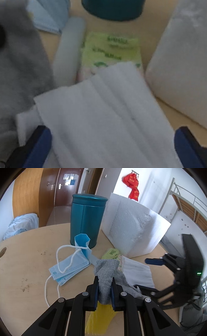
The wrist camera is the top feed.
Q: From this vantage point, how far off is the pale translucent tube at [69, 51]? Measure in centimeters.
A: I'd say 15.2 centimeters.
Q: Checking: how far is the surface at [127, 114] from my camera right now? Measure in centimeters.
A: Estimated at 12.1 centimeters.
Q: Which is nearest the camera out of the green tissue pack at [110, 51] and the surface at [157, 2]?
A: It looks like the green tissue pack at [110, 51] is nearer.
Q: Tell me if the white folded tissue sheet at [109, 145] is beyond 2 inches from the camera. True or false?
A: True
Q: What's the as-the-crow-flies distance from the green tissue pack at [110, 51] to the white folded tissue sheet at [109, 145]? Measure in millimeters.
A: Just about 82 millimeters.
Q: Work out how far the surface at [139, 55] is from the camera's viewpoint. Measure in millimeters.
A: The depth is 161 millimeters.
